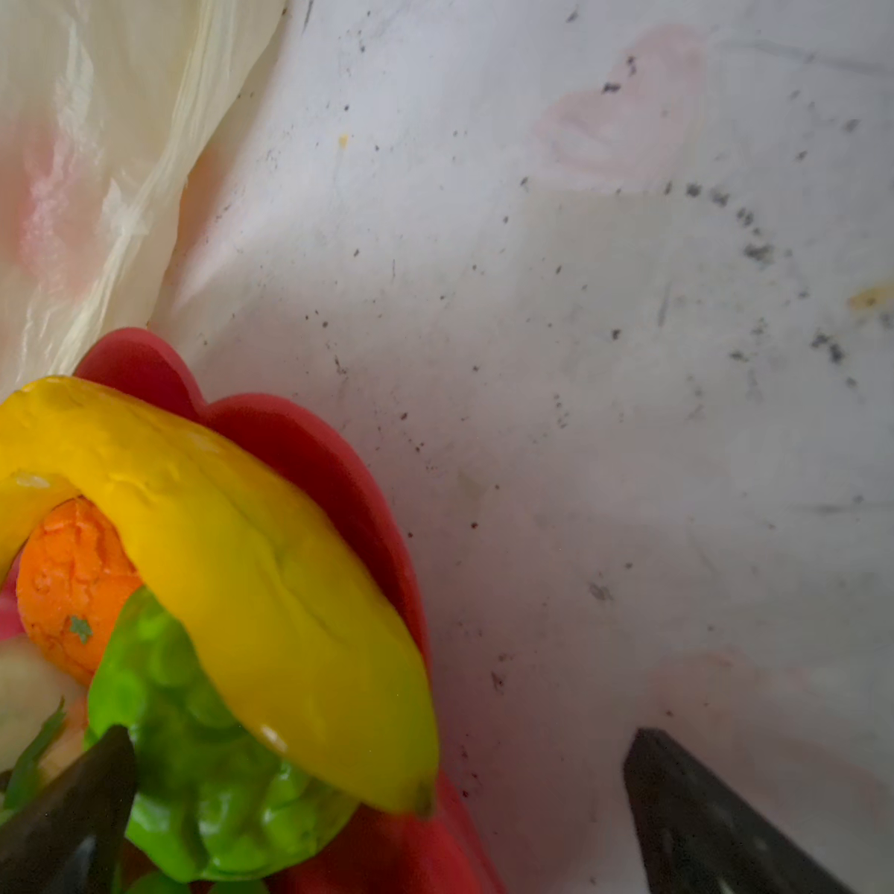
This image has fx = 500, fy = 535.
I'm aiming for the plastic bag at (62, 103): left or right from here?
It's left for the plastic bag at (62, 103).

What forward distance along the approach axis separates the fingertips from the plastic bag at (62, 103)?
0.158 m.

